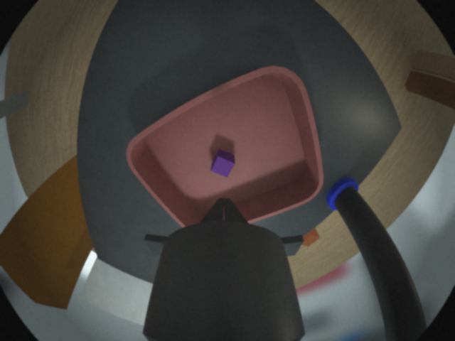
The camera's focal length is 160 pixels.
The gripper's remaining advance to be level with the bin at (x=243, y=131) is 13 cm.
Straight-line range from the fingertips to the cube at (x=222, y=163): 11 cm.
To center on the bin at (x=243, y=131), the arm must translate right.
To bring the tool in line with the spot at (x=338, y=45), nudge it right.
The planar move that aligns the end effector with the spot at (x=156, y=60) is 10 cm to the left and 15 cm up.
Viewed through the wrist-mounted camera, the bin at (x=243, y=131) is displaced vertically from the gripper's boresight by 3 cm up.
